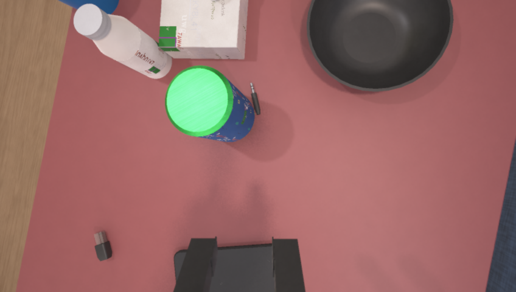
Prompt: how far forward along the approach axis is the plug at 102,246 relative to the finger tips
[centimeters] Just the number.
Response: 19.2

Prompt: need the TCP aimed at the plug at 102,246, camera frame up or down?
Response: down

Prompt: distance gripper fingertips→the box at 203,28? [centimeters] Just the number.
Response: 28.3

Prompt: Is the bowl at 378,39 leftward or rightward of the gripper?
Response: right

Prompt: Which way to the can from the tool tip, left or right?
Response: left

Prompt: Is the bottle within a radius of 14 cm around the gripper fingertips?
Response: No.

